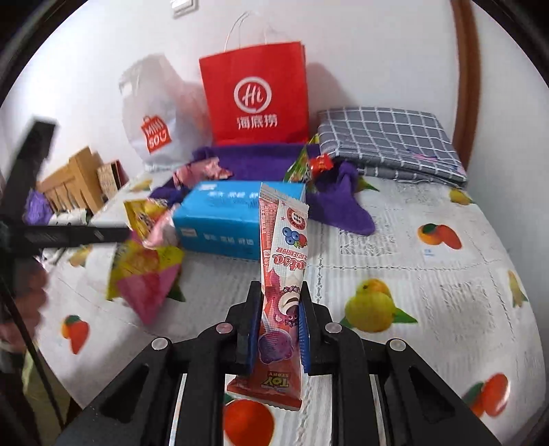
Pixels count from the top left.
the spot at 205,150 camera range ... 468 millimetres
farther from viewpoint the spot at 337,291 vs the spot at 174,247 ... The spot at 174,247
sensor-to-spot at 225,202 distance ... 241 millimetres
the spot at 391,161 camera distance ... 338 millimetres
the spot at 325,72 camera distance ... 411 millimetres
the spot at 420,353 depth value ... 140 millimetres
